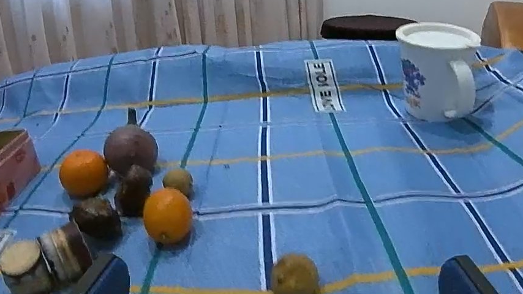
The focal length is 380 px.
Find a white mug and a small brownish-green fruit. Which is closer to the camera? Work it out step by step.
White mug: pixel (436, 52), depth ≈ 36.0 cm
Small brownish-green fruit: pixel (293, 276), depth ≈ 19.3 cm
Depths: 19.3 < 36.0
Answer: small brownish-green fruit
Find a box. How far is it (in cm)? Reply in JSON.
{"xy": [7, 154], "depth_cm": 29.8}
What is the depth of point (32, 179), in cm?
33.3
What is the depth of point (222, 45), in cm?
185.3
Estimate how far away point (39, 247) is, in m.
0.200
